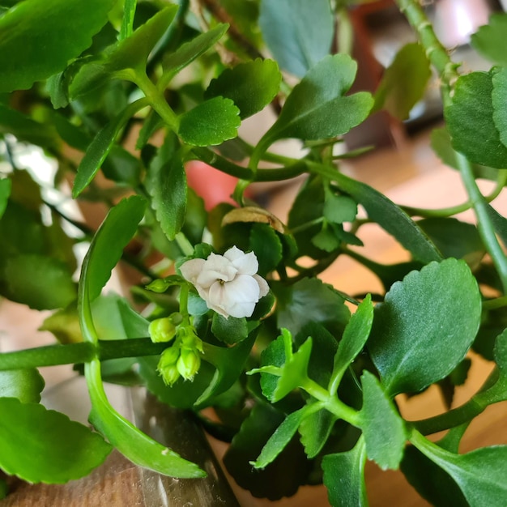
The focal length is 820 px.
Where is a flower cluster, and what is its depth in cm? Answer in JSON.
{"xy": [227, 282], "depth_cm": 16.9}
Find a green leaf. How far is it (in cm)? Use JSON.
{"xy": [424, 326], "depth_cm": 15.6}
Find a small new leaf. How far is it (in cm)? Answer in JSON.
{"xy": [210, 122], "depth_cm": 16.6}
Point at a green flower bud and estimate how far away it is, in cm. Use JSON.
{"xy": [169, 365], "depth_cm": 17.2}
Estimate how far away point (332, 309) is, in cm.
18.6
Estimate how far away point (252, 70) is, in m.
0.18
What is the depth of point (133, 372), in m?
0.22
